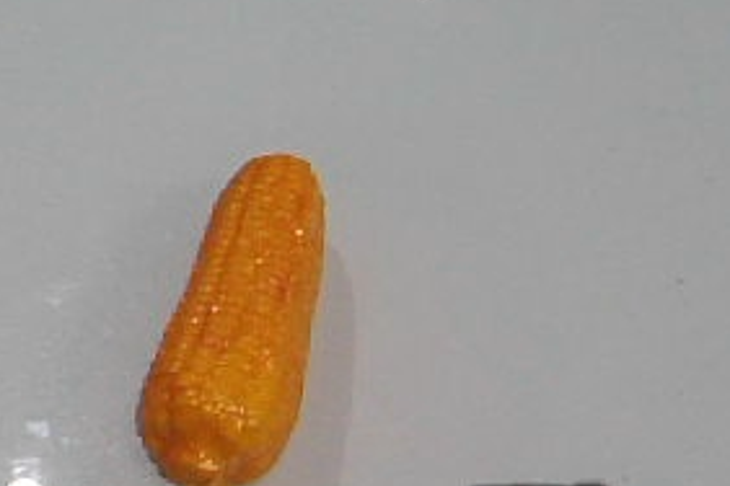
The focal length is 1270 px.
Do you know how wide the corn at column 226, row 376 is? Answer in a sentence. The span of the corn at column 226, row 376 from edge to edge is 42 mm.
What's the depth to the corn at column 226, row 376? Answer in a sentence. The camera is separated from the corn at column 226, row 376 by 371 mm.
